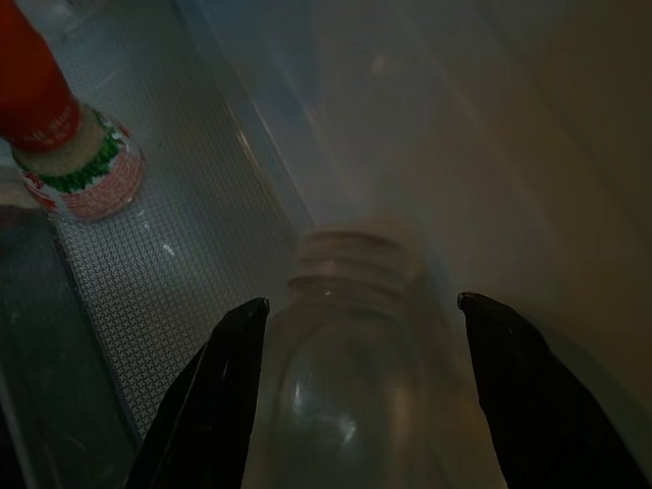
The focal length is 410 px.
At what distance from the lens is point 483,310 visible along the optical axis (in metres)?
0.097

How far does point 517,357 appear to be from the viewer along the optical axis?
0.266ft

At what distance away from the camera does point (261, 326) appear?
0.341 ft

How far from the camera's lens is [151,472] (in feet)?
0.209

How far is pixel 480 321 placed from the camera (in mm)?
97

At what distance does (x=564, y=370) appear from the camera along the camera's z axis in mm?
77

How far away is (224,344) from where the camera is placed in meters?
0.084

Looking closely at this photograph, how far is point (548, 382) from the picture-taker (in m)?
0.074
